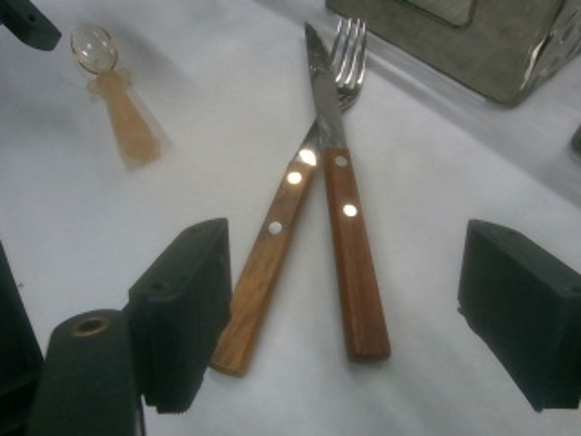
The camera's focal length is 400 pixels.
Between the wooden knife handle at <367, 342> and the fork at <253, 295>, the distance is 1.9 in.
The breadth of the wooden knife handle at <367, 342> is about 0.5 in.
The range from the camera to the fork at <253, 295> is 6.2 in.
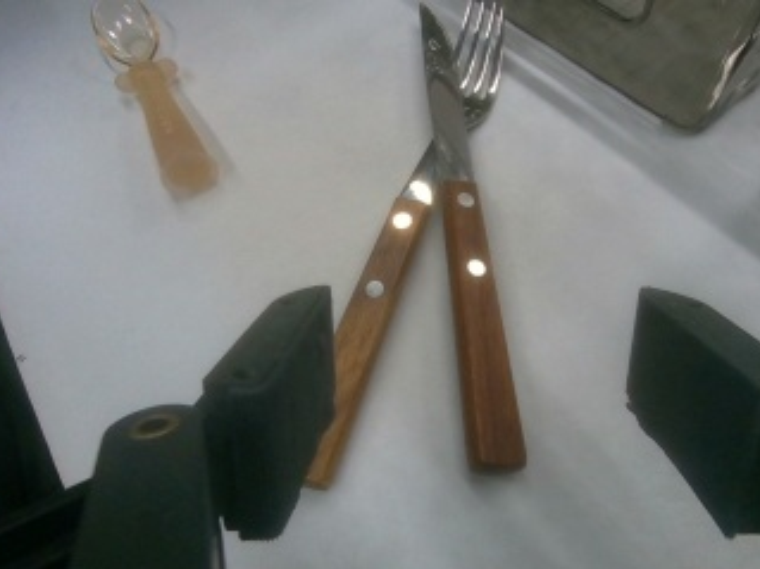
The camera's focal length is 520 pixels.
Between the wooden knife handle at <494, 432> and the fork at <370, 308>, the distance is 2.1 in.
The range from the camera to the fork at <370, 308> is 6.4 in.
